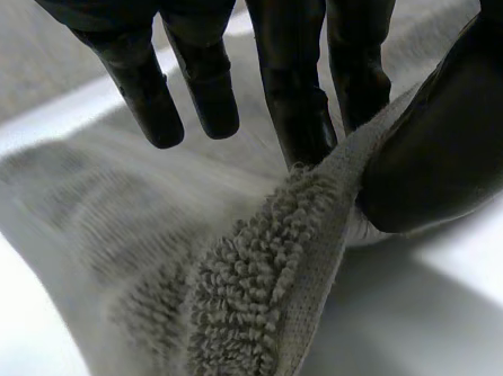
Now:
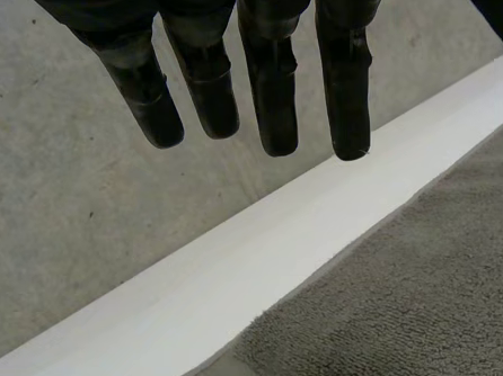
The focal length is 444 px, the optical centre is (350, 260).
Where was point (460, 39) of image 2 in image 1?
out of view
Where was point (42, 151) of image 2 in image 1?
out of view
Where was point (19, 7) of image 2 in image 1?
out of view
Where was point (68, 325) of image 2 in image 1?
[22, 122]
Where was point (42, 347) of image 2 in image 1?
out of view
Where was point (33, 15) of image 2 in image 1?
out of view
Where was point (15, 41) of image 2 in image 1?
out of view
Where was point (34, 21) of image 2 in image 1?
out of view
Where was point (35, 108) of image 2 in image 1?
out of view
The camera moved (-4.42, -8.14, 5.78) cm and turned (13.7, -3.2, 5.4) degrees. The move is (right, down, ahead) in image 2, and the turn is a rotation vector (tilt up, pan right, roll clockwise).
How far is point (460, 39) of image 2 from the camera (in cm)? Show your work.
Same point in image 1: out of view, so can't triangulate
Depth by eye ≈ 88.5 cm
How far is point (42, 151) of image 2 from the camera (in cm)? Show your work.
Same point in image 1: out of view, so can't triangulate
Depth by eye ≈ 53.9 cm
